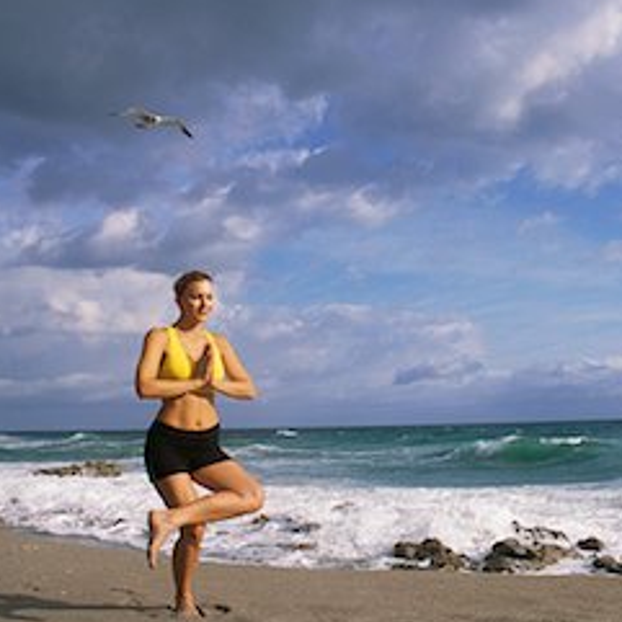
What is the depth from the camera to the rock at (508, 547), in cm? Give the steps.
Opposite edges: (491, 546), (534, 552)
Actual size across the view ≈ 41.8 cm
Apparent size = √((534 − 491)² + (552 − 546)²) = 43 px
Focal length ≈ 920 px
Depth = focal length × actual size / apparent size = 920 × 41.8 / 43 = 894.3 cm
